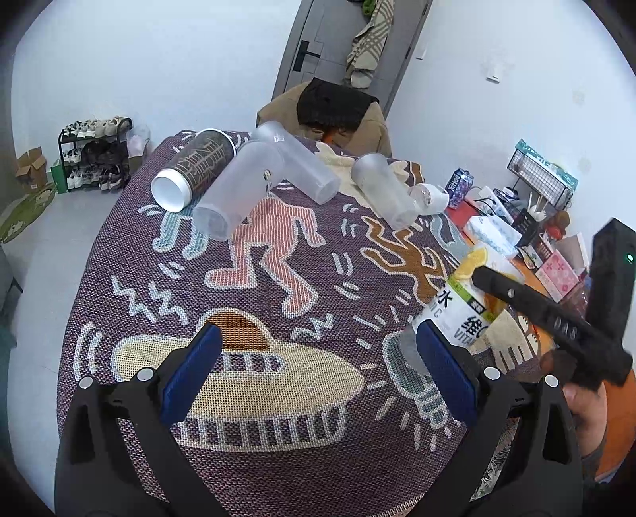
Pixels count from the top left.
Guess how far the spot at <292, 79> is from the lens.
1: 0.699 m
2: 1.337 m
2: 1.337 m
Guess how far the spot at <370, 368> is from the lens.
1: 0.224 m
2: 0.768 m
3: 0.414 m
1: 0.224 m
Guess how far the spot at <471, 263> is from the lens.
1: 0.177 m
2: 0.816 m
3: 0.380 m
1: 0.177 m
Guess how far the spot at <393, 67> is from the lens.
1: 1.358 m
2: 6.301 m
3: 0.631 m
4: 2.925 m
1: 1.358 m
Guess how far the spot at <516, 170> is from the lens.
1: 0.334 m
2: 1.227 m
3: 0.640 m
3: 0.640 m
Guess how far the spot at <160, 357> is from the lens.
1: 0.554 m
2: 0.371 m
3: 0.165 m
4: 0.248 m
3: 0.165 m
What is the true 3D distance from the spot at <393, 67> to the spot at <307, 458>?
1: 2.057 m
2: 1.327 m
3: 0.856 m
1: 2.057 m
Give me the range from the camera to the spot at <307, 458>.
1: 0.146 m
2: 0.067 m
3: 0.031 m
4: 0.318 m
1: 0.146 m
